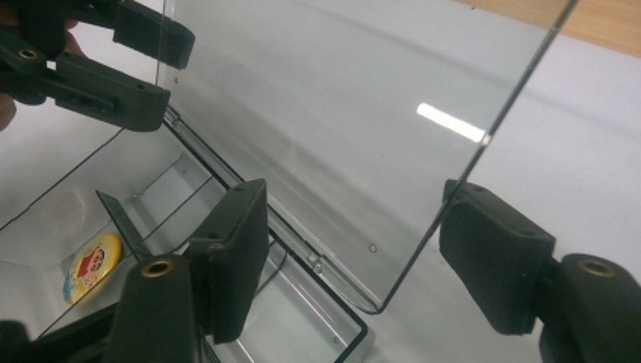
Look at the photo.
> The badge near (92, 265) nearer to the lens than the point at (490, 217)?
Nope.
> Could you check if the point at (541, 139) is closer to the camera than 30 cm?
Yep.
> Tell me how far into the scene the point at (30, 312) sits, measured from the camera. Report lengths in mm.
Approximately 206 mm.
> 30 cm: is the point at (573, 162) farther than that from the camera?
Nope.
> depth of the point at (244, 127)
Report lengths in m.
It's roughly 0.236 m from the lens.
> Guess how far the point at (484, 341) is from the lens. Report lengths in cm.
It's 14.0 cm away.
